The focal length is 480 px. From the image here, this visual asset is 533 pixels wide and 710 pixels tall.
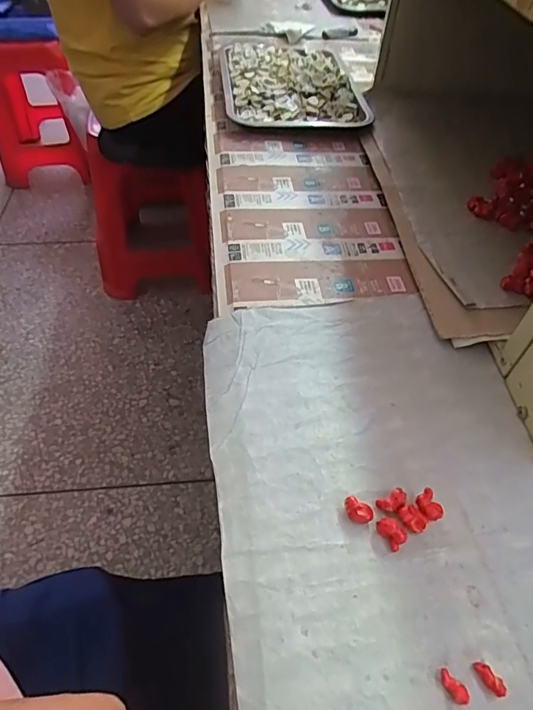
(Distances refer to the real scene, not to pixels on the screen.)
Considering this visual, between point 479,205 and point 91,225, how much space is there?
1.476 m

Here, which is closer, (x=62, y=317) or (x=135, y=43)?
(x=135, y=43)

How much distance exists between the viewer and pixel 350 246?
1.683ft

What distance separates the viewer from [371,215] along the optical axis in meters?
0.547

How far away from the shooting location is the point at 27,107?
2230mm

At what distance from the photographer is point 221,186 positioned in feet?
1.880

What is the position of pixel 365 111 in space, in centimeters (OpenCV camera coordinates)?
(14.1, -34.8, 67.7)

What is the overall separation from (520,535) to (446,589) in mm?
70

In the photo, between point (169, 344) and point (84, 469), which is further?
point (169, 344)

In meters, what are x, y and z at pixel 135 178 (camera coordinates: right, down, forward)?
(-0.375, -0.508, 1.363)

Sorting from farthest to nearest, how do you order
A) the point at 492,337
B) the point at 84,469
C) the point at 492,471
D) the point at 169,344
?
1. the point at 169,344
2. the point at 84,469
3. the point at 492,337
4. the point at 492,471

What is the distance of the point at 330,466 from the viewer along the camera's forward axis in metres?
0.349

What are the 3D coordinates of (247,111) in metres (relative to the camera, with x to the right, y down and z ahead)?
(-0.027, -0.339, 0.659)

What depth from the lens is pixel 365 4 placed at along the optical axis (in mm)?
1026

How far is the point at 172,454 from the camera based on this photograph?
1124 mm

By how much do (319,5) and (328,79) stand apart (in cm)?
42.8

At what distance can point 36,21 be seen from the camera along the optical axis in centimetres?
158.3

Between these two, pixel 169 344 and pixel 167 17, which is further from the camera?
pixel 169 344

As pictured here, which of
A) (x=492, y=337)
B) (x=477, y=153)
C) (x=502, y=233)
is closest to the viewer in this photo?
(x=492, y=337)

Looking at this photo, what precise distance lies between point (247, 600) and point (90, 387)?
1.050 m

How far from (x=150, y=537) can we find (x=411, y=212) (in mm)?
842

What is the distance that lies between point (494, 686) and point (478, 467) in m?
0.138

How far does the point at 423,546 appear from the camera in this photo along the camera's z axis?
31.5 cm
